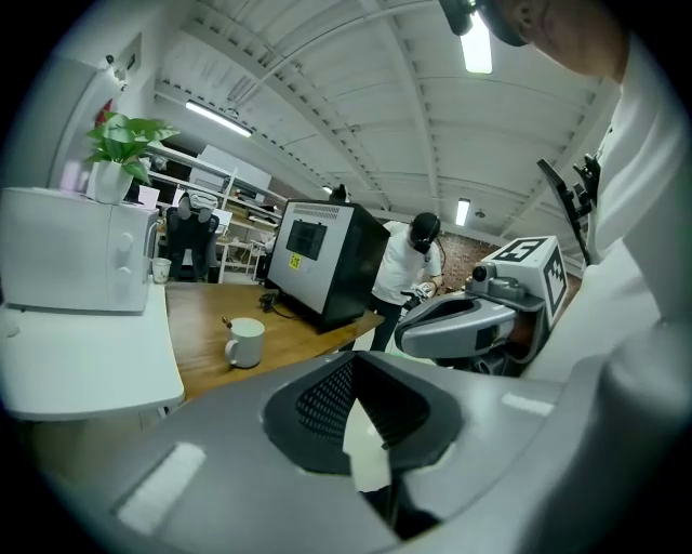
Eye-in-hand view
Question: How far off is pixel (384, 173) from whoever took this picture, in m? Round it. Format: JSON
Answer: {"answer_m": 3.01}

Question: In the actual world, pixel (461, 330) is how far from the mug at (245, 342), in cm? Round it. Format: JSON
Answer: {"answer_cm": 37}

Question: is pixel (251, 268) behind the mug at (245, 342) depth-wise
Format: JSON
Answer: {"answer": true}

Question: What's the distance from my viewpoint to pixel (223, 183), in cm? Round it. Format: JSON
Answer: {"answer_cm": 242}

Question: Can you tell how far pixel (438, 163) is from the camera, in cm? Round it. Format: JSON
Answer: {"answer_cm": 215}

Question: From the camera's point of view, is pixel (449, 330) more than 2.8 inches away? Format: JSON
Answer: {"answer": true}

